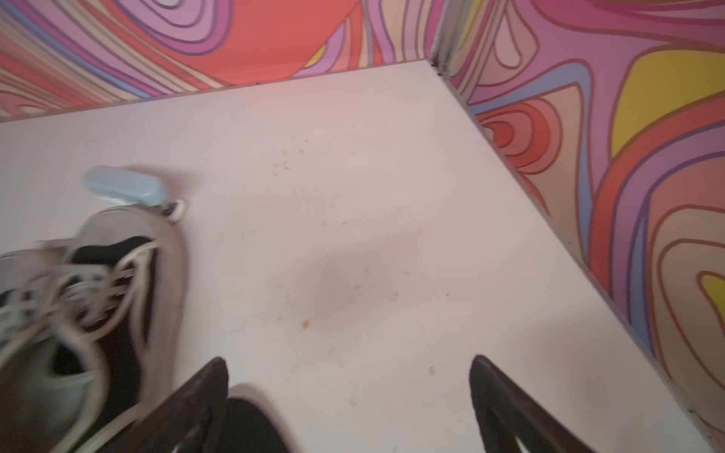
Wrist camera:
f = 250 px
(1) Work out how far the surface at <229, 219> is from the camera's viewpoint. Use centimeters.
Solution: From where the picture was taken, the surface at <229, 219> is about 31.8 centimeters away.
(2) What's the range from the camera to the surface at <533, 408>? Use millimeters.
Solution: The camera sees the surface at <533, 408> at a depth of 66 millimeters.
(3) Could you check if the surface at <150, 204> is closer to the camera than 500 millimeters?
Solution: yes
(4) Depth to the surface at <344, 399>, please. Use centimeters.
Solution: The surface at <344, 399> lies at roughly 23.2 centimeters from the camera.
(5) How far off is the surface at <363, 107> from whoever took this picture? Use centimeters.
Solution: The range from the camera to the surface at <363, 107> is 43.6 centimeters.
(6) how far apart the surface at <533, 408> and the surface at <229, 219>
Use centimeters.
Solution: Measured point to point, the surface at <533, 408> and the surface at <229, 219> are 32.5 centimeters apart.
